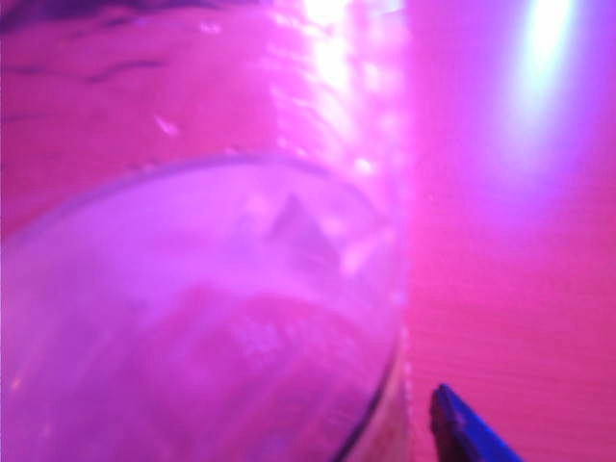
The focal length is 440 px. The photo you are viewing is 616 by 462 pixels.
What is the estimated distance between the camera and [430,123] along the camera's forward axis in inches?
12.75

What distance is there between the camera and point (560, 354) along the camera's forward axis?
0.178 meters

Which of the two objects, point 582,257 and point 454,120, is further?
point 454,120

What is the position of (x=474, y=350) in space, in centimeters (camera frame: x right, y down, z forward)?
(6.8, 5.1, 18.5)

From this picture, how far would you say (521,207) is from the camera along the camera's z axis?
0.801ft

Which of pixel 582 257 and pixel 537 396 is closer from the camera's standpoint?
pixel 537 396

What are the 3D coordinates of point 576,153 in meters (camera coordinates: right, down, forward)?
(0.162, -0.047, 0.272)

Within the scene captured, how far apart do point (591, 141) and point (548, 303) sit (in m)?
0.142

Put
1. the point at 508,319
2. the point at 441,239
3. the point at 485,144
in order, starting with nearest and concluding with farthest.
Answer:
the point at 508,319 < the point at 441,239 < the point at 485,144

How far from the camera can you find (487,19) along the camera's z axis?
1.498 ft

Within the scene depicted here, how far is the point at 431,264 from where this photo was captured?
22.4cm

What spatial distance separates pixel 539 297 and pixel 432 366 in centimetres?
6.1

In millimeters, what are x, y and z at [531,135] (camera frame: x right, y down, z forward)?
(146, -63, 294)

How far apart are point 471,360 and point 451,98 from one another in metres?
0.233

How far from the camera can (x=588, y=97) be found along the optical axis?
317 mm

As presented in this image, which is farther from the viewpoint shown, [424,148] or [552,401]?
[424,148]

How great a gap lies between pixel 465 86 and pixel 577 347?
24.6 centimetres

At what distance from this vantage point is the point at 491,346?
0.186m

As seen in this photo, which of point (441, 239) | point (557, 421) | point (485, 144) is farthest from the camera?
point (485, 144)

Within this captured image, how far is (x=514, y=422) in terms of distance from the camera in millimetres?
162

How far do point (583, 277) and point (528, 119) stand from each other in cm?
14.5

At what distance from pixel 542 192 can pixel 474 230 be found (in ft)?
0.168

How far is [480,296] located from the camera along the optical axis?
205 mm
